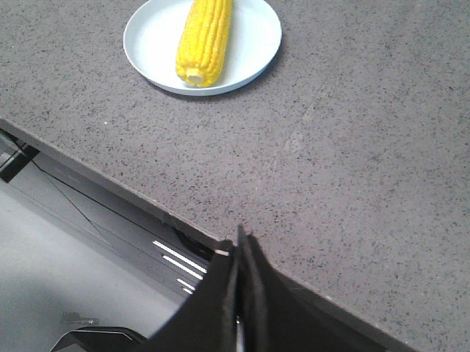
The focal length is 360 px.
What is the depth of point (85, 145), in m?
0.369
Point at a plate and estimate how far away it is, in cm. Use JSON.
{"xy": [154, 28], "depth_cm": 45.3}
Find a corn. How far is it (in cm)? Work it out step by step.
Pixel: (203, 42)
Endpoints: (181, 37), (226, 45)
Span in pixels = sqrt((226 - 181)^2 + (45 - 37)^2) = 46 px
Physical span: about 4.9 cm
Distance = focal length * physical span / span in pixels = 360 * 4.9 / 46 = 38.3 cm
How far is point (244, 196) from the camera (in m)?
0.335
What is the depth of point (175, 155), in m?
0.360
